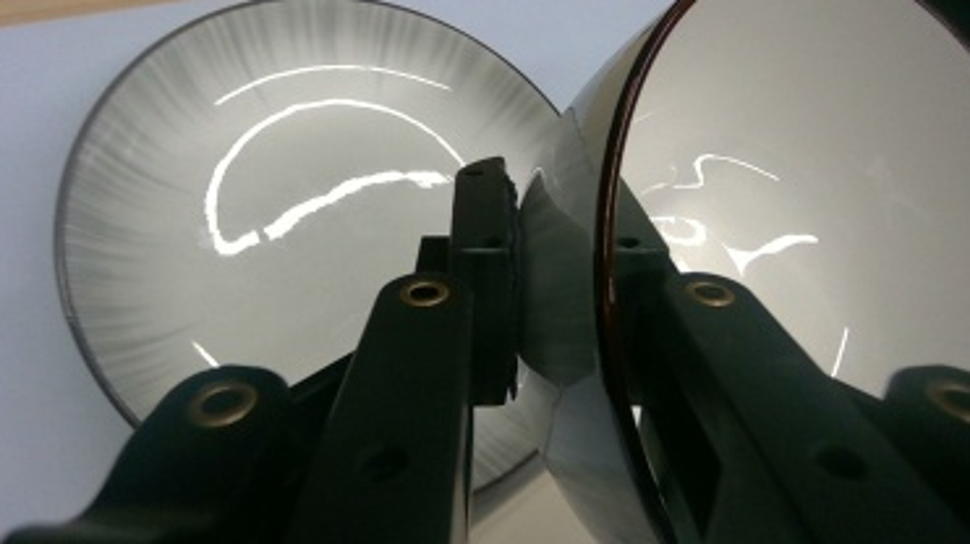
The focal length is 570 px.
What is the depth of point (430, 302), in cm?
7.2
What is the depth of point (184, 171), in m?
0.192
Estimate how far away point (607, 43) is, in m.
0.319
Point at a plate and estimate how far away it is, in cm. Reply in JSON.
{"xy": [202, 179], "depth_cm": 19.6}
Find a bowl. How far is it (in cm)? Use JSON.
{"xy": [803, 202], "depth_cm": 13.1}
